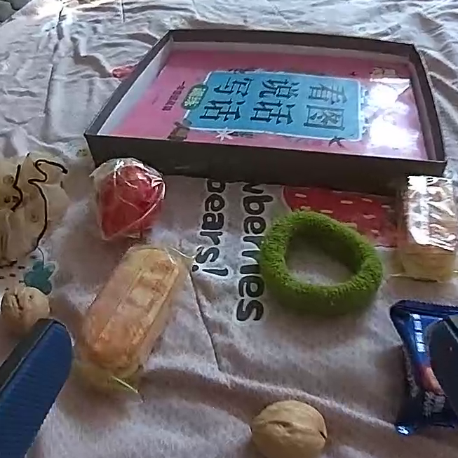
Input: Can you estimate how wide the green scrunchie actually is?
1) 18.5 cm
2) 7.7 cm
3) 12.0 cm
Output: 2
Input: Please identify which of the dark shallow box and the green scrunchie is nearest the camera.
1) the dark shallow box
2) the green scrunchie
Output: 2
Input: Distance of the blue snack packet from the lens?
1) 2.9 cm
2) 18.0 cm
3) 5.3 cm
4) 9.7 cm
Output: 2
